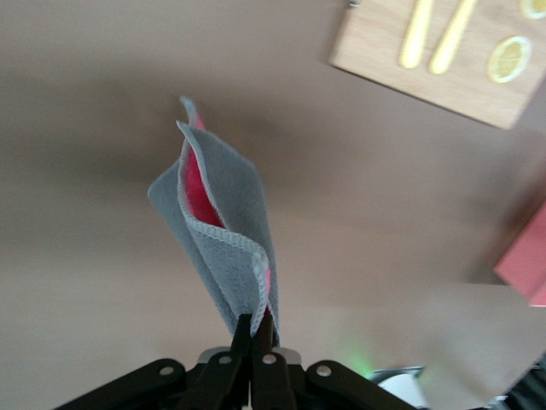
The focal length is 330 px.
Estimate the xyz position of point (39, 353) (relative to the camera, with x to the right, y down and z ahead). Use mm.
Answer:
(-338, 207, 469)

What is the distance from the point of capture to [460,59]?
0.411m

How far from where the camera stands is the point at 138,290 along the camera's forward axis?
469mm

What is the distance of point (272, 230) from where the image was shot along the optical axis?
0.477 m

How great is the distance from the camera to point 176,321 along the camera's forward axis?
0.523 m

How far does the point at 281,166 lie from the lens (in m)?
0.432

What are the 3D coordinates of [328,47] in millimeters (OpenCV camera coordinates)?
(60, -182, 371)

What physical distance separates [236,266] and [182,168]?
0.073 metres

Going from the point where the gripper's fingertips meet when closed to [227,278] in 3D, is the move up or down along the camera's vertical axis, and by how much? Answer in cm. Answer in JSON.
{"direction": "up", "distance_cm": 2.7}

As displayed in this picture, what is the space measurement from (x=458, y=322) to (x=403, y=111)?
24.41 inches

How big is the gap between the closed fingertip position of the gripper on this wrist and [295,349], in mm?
539

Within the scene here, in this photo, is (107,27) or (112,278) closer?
(107,27)

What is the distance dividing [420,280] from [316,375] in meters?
0.627

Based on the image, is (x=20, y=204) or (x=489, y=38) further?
(x=489, y=38)

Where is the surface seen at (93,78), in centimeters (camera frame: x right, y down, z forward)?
(-17.8, -12.7, 32.0)

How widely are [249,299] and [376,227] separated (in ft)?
1.383

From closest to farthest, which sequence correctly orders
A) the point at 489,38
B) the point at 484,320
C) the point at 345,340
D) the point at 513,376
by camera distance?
the point at 489,38, the point at 345,340, the point at 484,320, the point at 513,376

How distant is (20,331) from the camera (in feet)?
1.448

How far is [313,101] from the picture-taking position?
40.0cm

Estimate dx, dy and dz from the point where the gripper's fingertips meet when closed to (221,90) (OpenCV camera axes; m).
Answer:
(-0.050, -0.193, 0.200)

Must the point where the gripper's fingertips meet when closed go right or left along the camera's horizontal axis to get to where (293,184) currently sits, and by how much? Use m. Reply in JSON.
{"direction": "right", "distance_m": 0.035}

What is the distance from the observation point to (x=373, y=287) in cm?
62.2

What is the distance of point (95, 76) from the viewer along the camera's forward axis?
1.048 feet

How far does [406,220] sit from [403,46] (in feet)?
0.934

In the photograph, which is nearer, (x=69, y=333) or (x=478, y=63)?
(x=478, y=63)

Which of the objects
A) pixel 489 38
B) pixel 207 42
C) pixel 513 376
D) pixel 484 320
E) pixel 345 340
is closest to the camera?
pixel 207 42

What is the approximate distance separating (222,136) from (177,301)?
267mm
